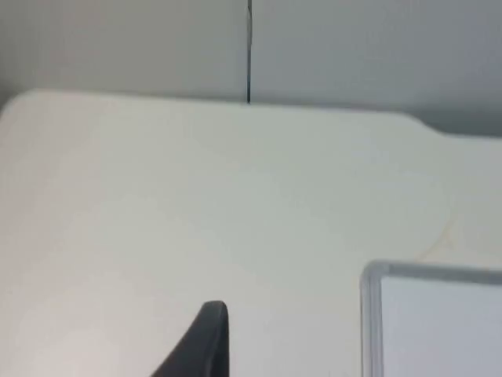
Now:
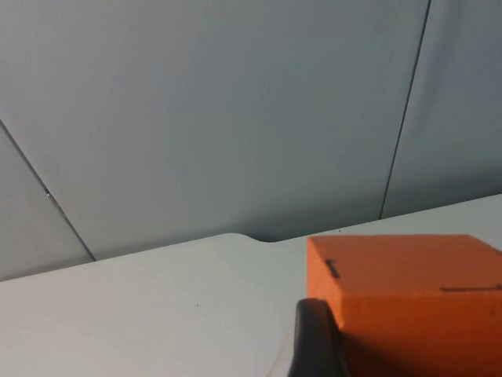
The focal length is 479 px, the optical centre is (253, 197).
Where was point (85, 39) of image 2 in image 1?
out of view
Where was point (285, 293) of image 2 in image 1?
[457, 191]
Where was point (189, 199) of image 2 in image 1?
[383, 59]
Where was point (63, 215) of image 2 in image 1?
[249, 37]
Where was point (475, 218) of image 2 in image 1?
out of view
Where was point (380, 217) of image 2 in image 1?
out of view
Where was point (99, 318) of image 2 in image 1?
[251, 159]
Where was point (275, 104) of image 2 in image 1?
out of view
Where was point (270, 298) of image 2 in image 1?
[438, 192]
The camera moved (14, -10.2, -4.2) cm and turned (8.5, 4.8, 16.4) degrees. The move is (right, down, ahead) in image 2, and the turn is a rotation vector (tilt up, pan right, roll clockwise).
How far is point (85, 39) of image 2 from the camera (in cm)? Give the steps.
In image 1: out of view, so can't triangulate
Estimated depth ≈ 40.3 cm
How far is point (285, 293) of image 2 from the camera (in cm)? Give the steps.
In image 1: (457, 191)
Lens distortion: small
Corrected for the turn = (457, 191) rotated by (-8.5, -4.8, -16.4) degrees = (412, 210)
Parallax in x = 412 - 285 = 127 px
Pixels from centre = 412 - 253 = 159 px
Depth = (focal length · move right - pixels from centre · move ahead) / parallax = (479 · 14 - 159 · (-4.2)) / 127 = (6706 - (-667.8)) / 127 = 7373.8 / 127 = 58.1 cm
